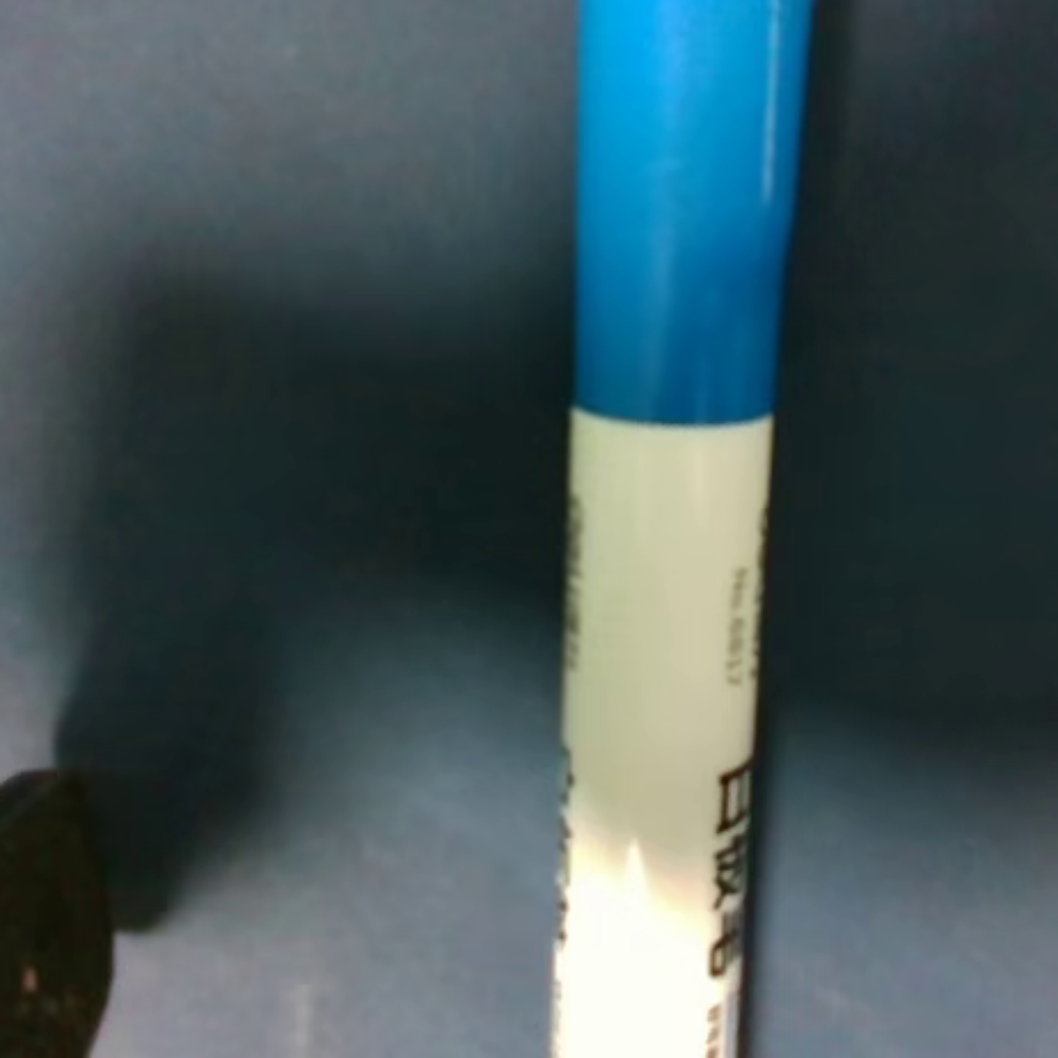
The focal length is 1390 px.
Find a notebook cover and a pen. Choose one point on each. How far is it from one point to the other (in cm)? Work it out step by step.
Notebook cover: at (218, 234), depth ≈ 11.6 cm
Pen: at (667, 534), depth ≈ 10.4 cm
Difference in the image plane ≈ 4.4 cm
Depth difference = 11.6 - 10.4 = 1.2 cm
Straight-line distance = sqrt(difference in the image plane^2 + depth difference^2) = sqrt(4.4^2 + 1.2^2) = 4.6 cm
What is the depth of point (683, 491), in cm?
10.4
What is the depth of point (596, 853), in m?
0.11
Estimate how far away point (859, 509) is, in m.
0.12
